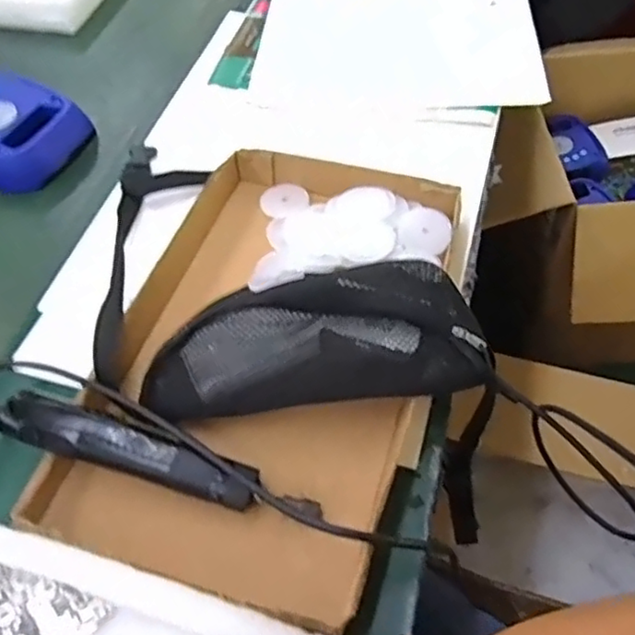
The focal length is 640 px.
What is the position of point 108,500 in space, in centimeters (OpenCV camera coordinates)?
(-15.8, 13.8, 49.6)

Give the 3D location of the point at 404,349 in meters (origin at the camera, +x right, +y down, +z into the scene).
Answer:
(0.068, 0.025, 0.499)

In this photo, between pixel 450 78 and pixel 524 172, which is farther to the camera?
pixel 524 172

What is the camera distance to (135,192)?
68.8 centimetres

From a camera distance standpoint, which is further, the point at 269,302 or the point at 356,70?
the point at 356,70

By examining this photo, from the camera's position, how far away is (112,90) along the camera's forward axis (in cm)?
87.6

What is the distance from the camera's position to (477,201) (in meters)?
0.66

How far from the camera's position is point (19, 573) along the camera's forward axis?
451mm

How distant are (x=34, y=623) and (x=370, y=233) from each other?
1.339 ft

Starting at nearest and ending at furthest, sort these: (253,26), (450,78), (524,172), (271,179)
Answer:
(271,179), (450,78), (253,26), (524,172)

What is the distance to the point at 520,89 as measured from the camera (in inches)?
29.52

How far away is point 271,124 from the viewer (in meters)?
0.77

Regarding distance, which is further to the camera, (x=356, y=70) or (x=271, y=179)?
(x=356, y=70)

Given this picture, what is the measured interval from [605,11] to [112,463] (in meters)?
1.50

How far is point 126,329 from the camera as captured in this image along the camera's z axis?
0.55 m

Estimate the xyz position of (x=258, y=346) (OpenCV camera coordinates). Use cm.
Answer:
(-4.6, 2.2, 51.2)

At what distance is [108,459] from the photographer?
0.49 metres

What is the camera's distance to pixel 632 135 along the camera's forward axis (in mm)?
1238

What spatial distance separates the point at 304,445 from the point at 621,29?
1.42m

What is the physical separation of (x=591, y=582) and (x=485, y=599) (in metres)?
0.40

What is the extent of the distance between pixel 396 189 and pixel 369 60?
0.28m

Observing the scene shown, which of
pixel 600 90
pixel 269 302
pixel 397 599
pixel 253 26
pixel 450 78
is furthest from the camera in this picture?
pixel 600 90

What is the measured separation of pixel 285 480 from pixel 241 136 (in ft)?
1.39
